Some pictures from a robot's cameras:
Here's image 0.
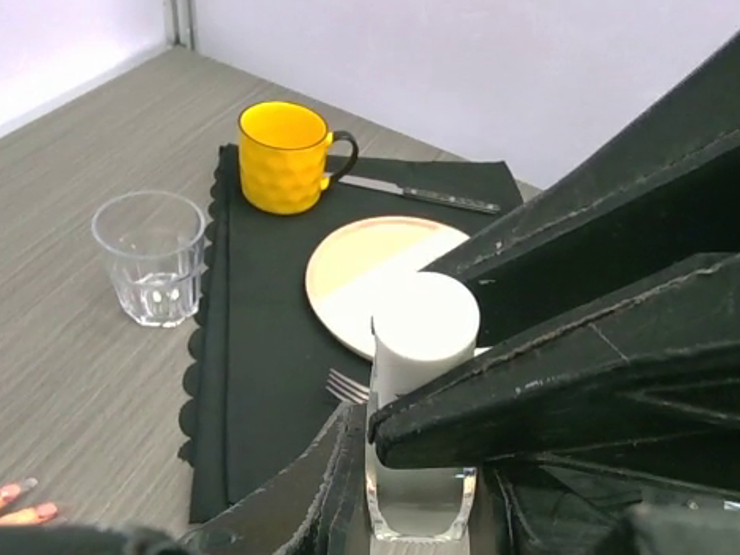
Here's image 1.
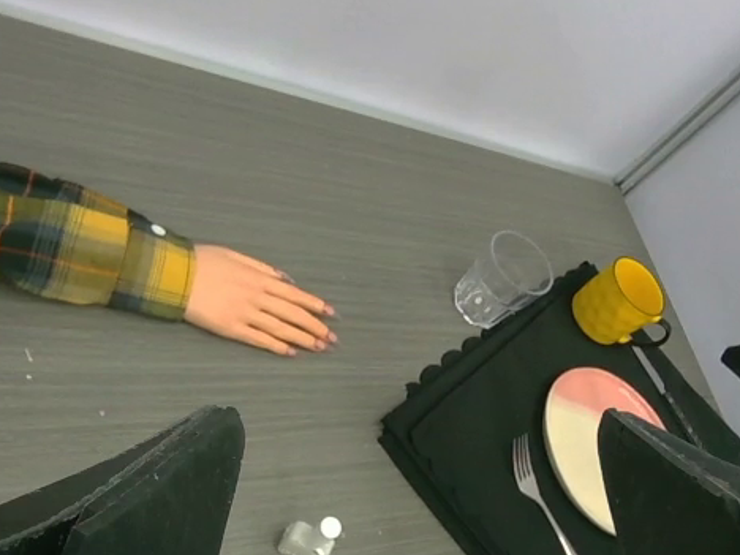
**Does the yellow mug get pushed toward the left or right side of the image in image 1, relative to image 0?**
Right.

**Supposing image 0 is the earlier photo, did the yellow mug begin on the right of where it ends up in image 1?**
No.

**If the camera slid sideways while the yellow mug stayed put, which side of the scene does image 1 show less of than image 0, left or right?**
Right.

